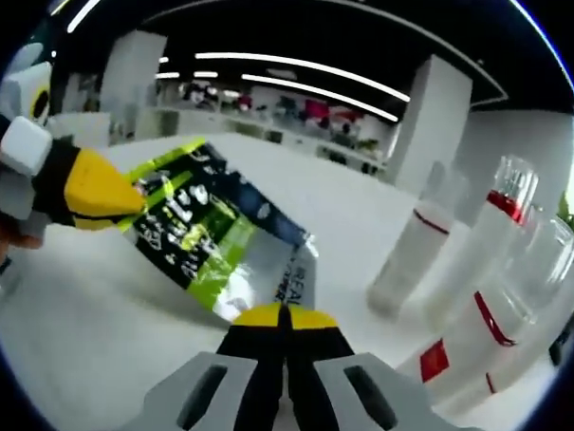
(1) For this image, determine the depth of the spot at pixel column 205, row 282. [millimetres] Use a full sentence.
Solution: The range from the camera to the spot at pixel column 205, row 282 is 110 millimetres.
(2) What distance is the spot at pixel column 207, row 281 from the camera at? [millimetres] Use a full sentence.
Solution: The camera depth at the spot at pixel column 207, row 281 is 111 millimetres.
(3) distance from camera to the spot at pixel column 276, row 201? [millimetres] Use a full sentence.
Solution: Looking through the camera, the spot at pixel column 276, row 201 is about 276 millimetres away.
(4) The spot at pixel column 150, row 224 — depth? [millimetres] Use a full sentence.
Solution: The spot at pixel column 150, row 224 appears at a camera distance of 95 millimetres.
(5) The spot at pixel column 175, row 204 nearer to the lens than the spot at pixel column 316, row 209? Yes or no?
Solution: yes
